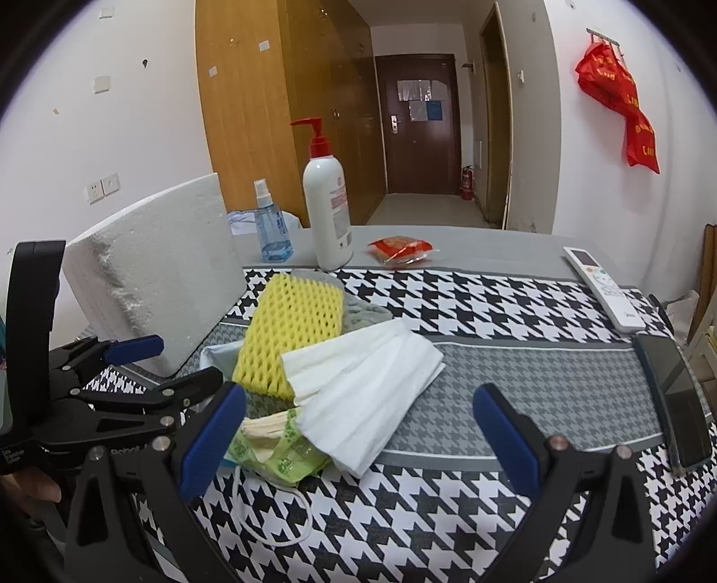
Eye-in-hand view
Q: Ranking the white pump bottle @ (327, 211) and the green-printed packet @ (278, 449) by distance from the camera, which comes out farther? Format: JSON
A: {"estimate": "white pump bottle"}
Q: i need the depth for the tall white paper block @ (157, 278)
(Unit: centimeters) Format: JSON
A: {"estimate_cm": 20.2}
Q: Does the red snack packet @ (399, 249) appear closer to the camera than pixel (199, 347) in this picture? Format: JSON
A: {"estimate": false}
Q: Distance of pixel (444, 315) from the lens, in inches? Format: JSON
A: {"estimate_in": 10.4}
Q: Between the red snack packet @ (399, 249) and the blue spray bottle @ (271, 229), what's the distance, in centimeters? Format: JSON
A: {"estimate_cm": 19.1}
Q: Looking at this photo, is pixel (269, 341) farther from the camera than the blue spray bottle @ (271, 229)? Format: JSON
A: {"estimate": false}
